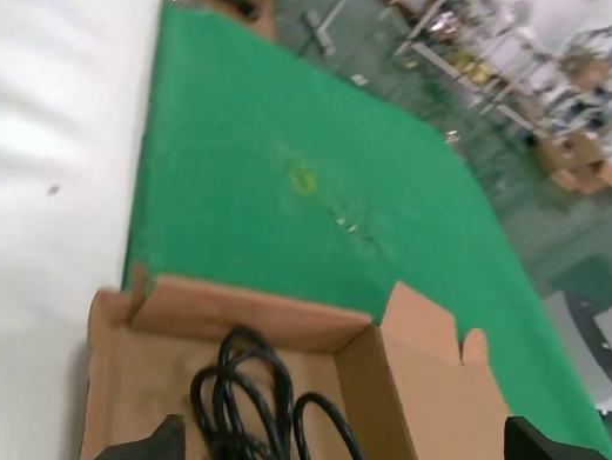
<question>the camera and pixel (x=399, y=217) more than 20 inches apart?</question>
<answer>yes</answer>
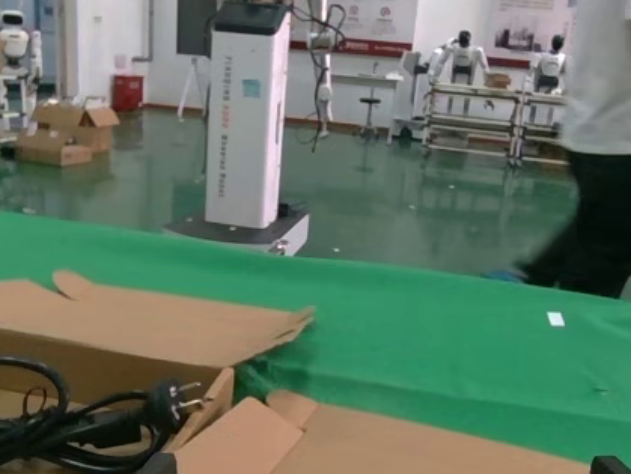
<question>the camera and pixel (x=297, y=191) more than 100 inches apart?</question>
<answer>yes</answer>
